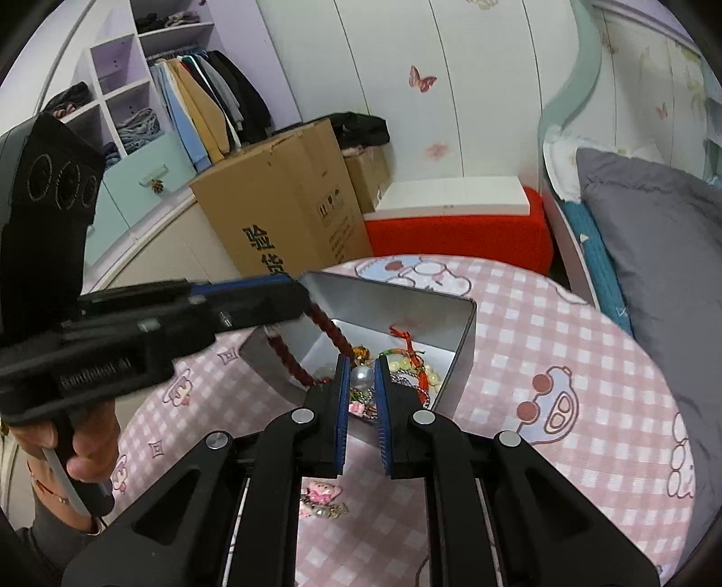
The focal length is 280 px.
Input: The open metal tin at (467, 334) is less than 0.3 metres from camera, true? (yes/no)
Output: yes
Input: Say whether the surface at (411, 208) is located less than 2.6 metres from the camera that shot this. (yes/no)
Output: yes
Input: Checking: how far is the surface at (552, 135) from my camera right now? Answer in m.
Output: 0.808 metres, roughly.
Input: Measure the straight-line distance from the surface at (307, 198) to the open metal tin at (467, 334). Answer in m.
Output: Somewhere around 0.689 metres.
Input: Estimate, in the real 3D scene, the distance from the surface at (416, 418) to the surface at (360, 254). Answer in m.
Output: About 0.994 metres apart.
